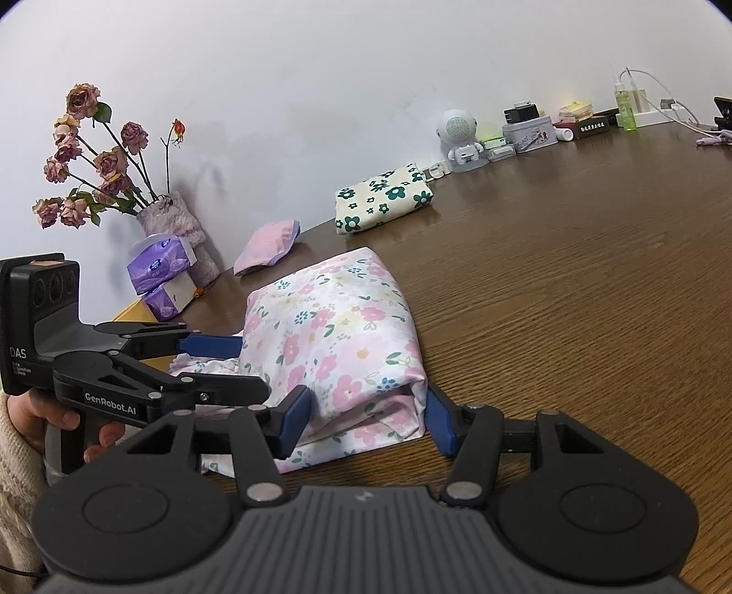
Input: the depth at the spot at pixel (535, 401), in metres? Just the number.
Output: 0.14
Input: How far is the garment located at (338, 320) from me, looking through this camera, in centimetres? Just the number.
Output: 18
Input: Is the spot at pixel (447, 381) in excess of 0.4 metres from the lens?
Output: no
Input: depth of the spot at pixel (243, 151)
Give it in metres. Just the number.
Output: 0.70
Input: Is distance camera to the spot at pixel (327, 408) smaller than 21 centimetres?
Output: yes
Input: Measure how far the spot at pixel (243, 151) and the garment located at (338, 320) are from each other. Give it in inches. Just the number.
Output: 27
